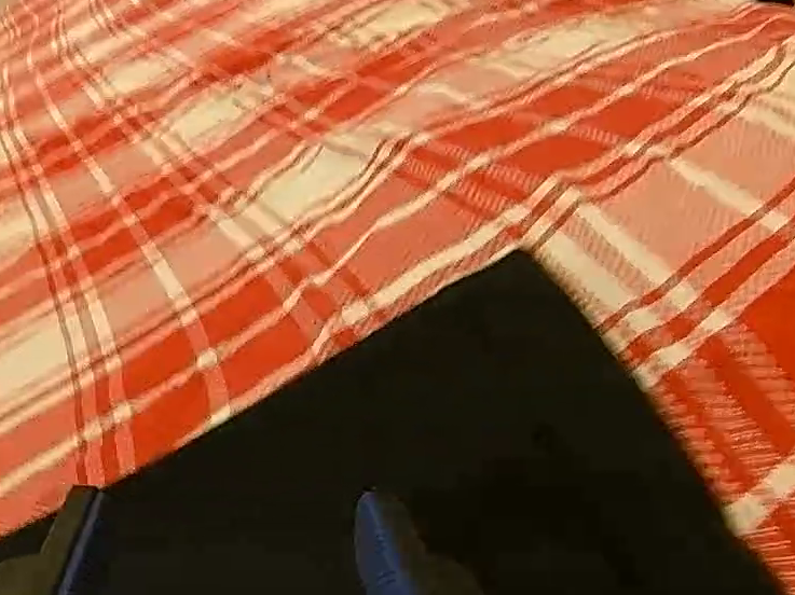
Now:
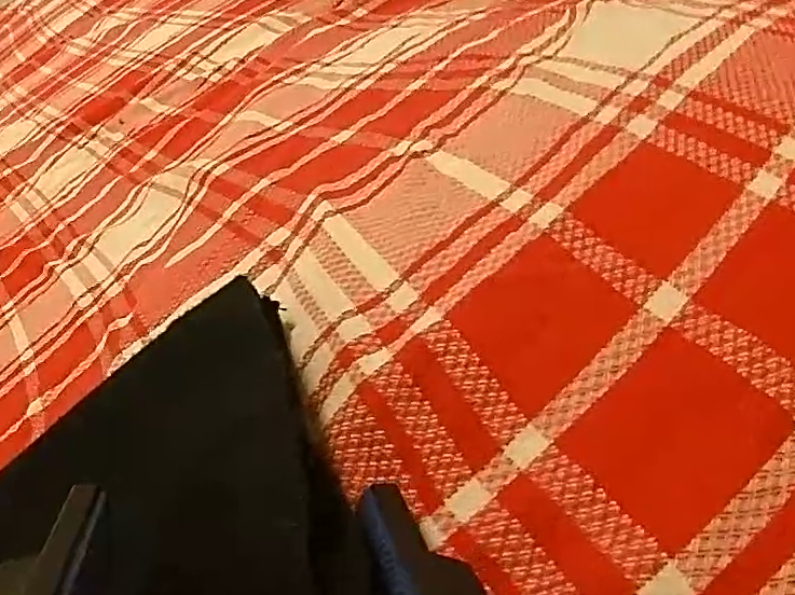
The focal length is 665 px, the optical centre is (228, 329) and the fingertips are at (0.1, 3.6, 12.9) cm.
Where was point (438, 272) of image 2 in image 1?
[714, 275]
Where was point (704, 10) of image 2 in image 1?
out of view
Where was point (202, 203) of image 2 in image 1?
[402, 169]
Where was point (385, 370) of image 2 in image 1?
[689, 363]
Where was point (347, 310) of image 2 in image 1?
[631, 301]
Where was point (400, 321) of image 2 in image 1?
[686, 318]
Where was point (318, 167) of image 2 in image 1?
[542, 152]
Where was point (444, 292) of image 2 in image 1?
[726, 296]
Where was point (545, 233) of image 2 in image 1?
out of view
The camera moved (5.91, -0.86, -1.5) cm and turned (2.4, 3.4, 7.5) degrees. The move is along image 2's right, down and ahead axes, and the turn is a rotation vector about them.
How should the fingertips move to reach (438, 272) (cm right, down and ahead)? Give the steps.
Same point in image 1: (714, 275)
Lens distortion: too large to triangulate
Estimated depth ≈ 15.3 cm
Right of the camera ≈ 5.0 cm
Down from the camera ≈ -1.4 cm
Offset = (right, down, depth) − fingertips = (5.0, -1.4, 15.3) − (0.1, 3.6, 12.9) = (4.9, -5.0, 2.4) cm
Between the fingers? no
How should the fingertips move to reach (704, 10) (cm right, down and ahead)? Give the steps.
Same point in image 1: out of view, so can't triangulate
Estimated depth ≈ 16.1 cm
Right of the camera ≈ 16.0 cm
Down from the camera ≈ -10.8 cm
Offset = (right, down, depth) − fingertips = (16.0, -10.8, 16.1) − (0.1, 3.6, 12.9) = (15.9, -14.4, 3.2) cm
Between the fingers? no
